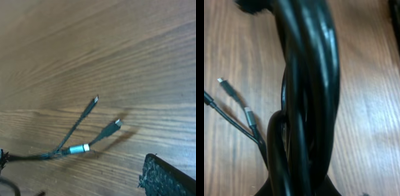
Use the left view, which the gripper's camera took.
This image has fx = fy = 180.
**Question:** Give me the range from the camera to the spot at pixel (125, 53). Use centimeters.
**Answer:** roughly 31 centimeters

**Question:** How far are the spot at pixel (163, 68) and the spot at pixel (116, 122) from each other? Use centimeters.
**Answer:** roughly 10 centimeters

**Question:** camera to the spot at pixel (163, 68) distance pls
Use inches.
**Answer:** roughly 10 inches

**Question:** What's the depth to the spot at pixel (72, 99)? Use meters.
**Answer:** roughly 0.34 meters

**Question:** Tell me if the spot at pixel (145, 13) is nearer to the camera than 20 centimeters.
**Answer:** nope

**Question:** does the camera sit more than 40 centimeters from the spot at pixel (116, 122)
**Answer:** nope

